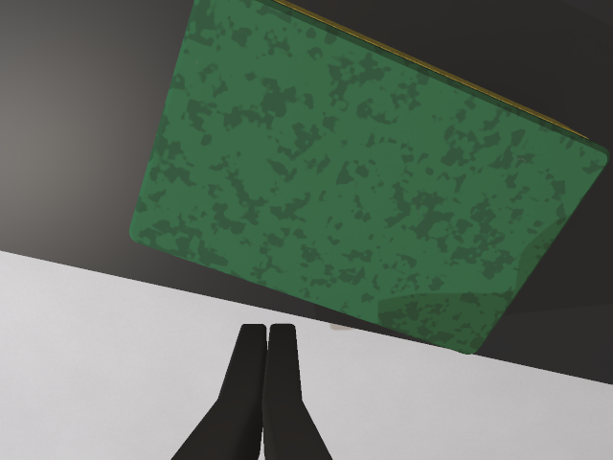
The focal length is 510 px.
[request] which one closer to camera, the point at (578, 301) or the sponge located at (354, 173)? Answer in a sentence.
[reply] Depth-wise, of the point at (578, 301) and the sponge located at (354, 173), the nearer is the sponge located at (354, 173).
[request] which one closer to camera, the point at (276, 309) or the point at (89, 144)? Answer in a sentence.
[reply] Depth-wise, of the point at (276, 309) and the point at (89, 144), the nearer is the point at (89, 144).
[request] which one closer to camera, the point at (122, 131) or the point at (98, 326)? Answer in a sentence.
[reply] Depth-wise, of the point at (122, 131) and the point at (98, 326), the nearer is the point at (122, 131).
[request] So how far away from us is the point at (502, 48) in this picture? Answer in a sentence.
[reply] From the lens, the point at (502, 48) is about 0.118 m away.
[request] depth from camera for the point at (505, 264)
Answer in a sentence.
[reply] From the look of it, the point at (505, 264) is 0.114 m from the camera.
[request] Could you tell me how far apart the point at (578, 301) and the sponge located at (354, 173) really are? Answer in a sentence.
[reply] The straight-line distance between the point at (578, 301) and the sponge located at (354, 173) is 0.088 m.
